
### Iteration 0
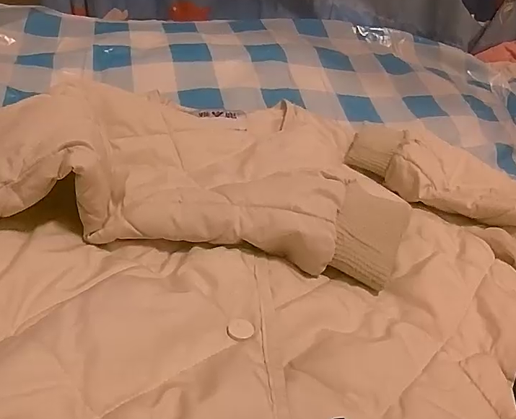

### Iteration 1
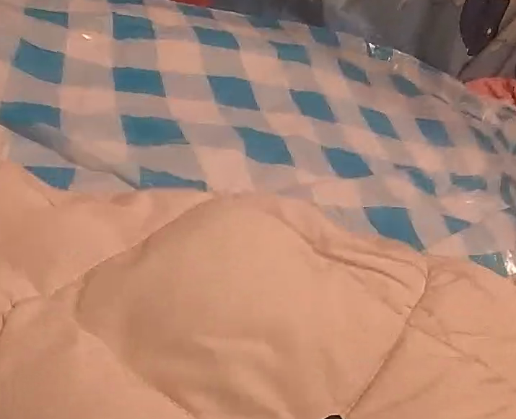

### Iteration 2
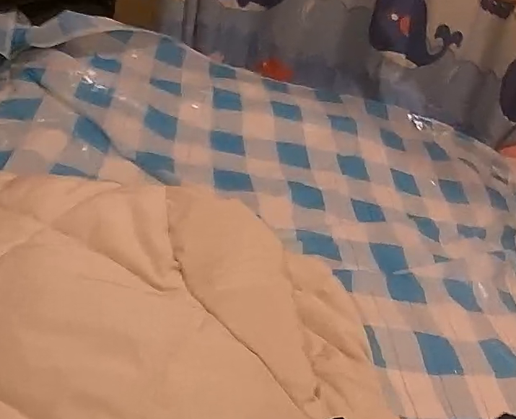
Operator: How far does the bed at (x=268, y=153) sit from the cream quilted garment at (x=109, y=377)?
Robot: I'd say 597 mm.
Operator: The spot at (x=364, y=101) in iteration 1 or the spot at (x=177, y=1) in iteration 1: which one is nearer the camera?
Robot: The closer one is the spot at (x=364, y=101) in iteration 1.
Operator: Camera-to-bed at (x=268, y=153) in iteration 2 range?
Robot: The bed at (x=268, y=153) in iteration 2 sits about 721 mm away.
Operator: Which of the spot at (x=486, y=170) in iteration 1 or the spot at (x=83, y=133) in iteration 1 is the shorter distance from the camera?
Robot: The nearer one is the spot at (x=83, y=133) in iteration 1.
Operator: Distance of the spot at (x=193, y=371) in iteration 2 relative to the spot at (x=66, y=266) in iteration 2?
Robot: I'd say 76 mm.
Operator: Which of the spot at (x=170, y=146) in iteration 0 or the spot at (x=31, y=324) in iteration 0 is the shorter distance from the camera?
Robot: Looks like the spot at (x=31, y=324) in iteration 0.
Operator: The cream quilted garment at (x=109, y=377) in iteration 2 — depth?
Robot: About 148 mm from the camera.
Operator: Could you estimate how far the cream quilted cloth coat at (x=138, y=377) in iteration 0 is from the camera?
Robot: Maybe 178 mm.
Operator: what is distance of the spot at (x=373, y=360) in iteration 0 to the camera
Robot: 226 mm.
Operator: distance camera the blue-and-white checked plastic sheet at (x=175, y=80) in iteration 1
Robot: Looks like 485 mm.
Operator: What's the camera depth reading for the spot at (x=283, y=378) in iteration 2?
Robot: 189 mm, roughly.
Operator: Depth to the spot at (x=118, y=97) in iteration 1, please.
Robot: It's about 426 mm away.
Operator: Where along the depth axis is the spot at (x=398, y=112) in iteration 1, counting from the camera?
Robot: 654 mm, roughly.
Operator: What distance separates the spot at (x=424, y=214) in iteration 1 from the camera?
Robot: I'd estimate 455 mm.
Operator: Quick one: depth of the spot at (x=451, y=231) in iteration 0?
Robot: Its depth is about 376 mm.
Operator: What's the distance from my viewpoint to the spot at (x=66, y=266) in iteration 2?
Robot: Estimated at 187 mm.
